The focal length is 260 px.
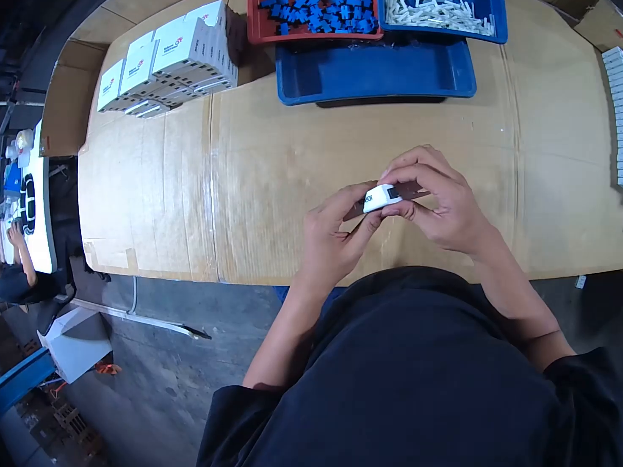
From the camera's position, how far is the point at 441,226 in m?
0.252

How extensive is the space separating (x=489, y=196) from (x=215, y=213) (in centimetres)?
54.5

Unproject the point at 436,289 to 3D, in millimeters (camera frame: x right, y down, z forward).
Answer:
(181, 82, 345)

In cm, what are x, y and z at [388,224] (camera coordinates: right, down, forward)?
(13.9, -1.7, 45.9)

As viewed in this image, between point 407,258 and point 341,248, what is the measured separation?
0.206 meters

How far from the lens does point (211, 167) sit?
49.6 cm

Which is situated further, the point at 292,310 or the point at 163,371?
the point at 163,371

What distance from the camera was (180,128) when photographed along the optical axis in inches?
19.44

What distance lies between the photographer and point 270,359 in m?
0.364

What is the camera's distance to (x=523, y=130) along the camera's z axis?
1.208 ft

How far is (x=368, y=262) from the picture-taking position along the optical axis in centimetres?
47.5

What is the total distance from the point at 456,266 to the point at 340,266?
265 millimetres

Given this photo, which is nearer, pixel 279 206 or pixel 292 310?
pixel 292 310

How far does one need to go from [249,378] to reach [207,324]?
120.9 cm

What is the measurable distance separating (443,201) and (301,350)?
28.2cm

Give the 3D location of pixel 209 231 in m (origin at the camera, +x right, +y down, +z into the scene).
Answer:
(-0.215, -0.005, 0.521)

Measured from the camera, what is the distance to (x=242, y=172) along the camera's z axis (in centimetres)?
48.8

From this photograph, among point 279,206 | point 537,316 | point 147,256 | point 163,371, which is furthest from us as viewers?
point 163,371

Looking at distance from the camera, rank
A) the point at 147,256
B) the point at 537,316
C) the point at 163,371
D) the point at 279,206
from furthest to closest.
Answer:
the point at 163,371 > the point at 147,256 > the point at 279,206 > the point at 537,316

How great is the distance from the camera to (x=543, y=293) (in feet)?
3.461

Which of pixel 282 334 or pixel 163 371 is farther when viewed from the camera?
pixel 163 371

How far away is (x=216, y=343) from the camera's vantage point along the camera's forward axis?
1435mm

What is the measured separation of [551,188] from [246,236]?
657 millimetres
